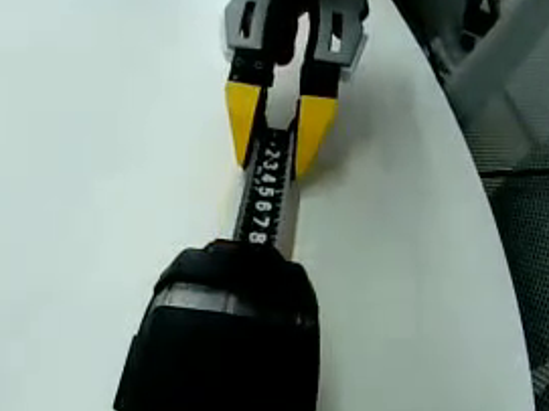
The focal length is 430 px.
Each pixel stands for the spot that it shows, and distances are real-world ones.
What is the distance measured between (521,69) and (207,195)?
30.1cm

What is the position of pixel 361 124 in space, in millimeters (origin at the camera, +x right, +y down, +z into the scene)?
(65, -60, 309)

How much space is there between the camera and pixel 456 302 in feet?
0.680

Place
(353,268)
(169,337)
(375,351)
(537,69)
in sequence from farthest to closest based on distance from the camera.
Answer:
(537,69), (353,268), (375,351), (169,337)

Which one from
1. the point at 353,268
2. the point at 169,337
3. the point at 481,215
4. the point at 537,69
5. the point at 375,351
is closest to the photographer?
the point at 169,337

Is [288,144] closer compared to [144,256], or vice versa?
[144,256]

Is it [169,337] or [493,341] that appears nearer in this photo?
[169,337]

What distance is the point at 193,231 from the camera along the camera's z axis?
219 mm

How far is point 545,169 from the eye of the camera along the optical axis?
0.275m

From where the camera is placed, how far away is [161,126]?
28.1cm

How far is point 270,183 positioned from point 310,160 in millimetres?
31

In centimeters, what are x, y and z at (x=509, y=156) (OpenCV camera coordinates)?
(19.9, -4.3, 32.2)

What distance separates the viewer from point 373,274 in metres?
0.214

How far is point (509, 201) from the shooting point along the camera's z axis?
30.5cm

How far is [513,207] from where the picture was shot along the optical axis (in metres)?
0.299

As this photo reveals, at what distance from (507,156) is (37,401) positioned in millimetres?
367

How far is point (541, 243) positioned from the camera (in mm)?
259

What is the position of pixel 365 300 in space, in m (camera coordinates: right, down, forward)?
(0.045, 0.046, 0.202)

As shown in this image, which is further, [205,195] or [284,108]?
[284,108]

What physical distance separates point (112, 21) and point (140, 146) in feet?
0.800

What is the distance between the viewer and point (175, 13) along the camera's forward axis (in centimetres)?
44.2

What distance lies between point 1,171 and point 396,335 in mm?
253

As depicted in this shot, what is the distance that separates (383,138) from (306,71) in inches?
3.27
